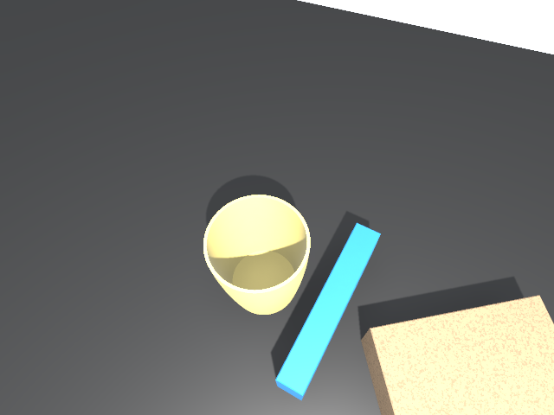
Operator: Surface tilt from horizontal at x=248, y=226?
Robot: 85°
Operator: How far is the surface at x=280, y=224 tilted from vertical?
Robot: 5°
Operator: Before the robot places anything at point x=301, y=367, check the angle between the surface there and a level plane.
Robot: 0°
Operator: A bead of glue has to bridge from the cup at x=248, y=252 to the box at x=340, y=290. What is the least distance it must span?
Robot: 0.019 m
